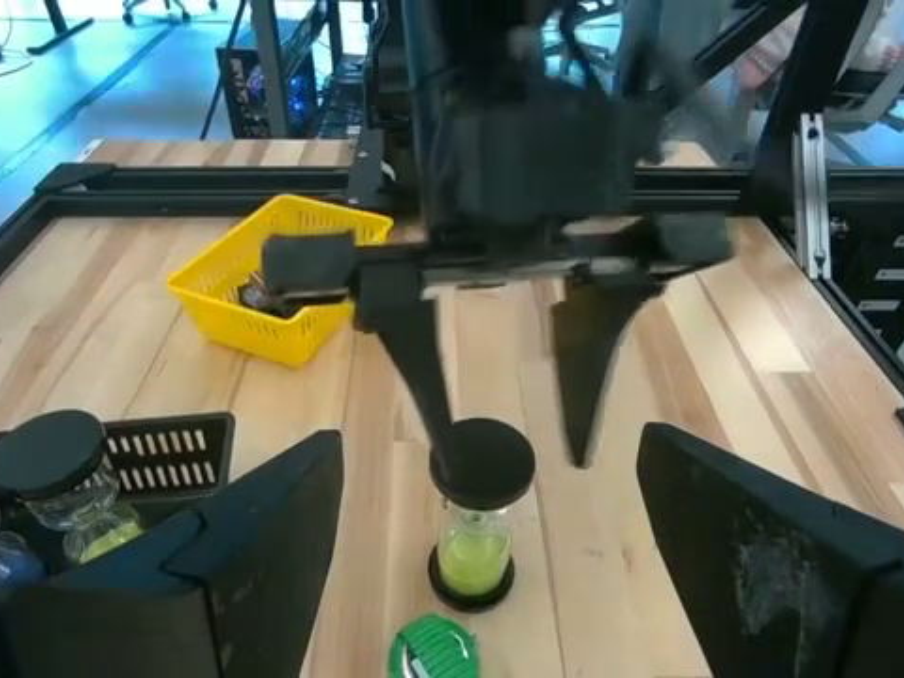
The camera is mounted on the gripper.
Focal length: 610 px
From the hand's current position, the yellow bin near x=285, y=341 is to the left.
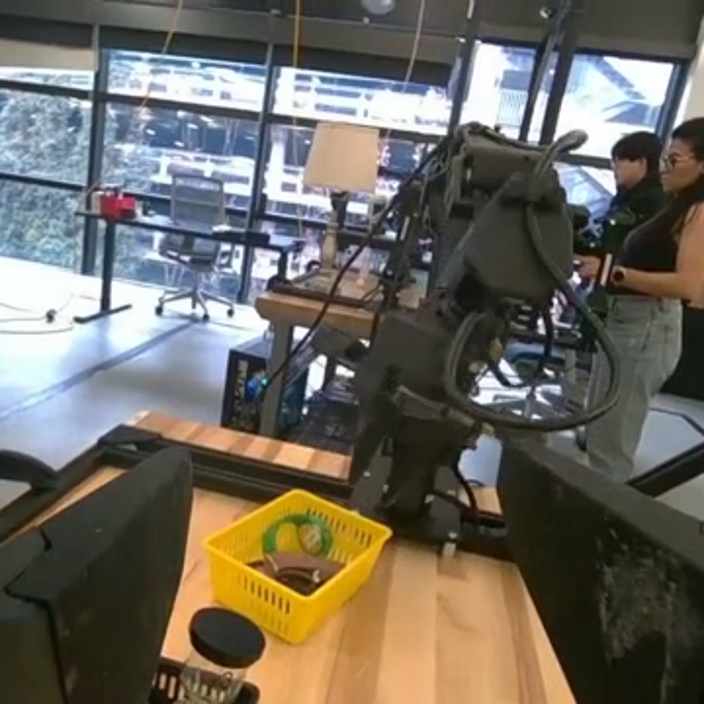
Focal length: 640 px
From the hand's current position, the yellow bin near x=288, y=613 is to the left.
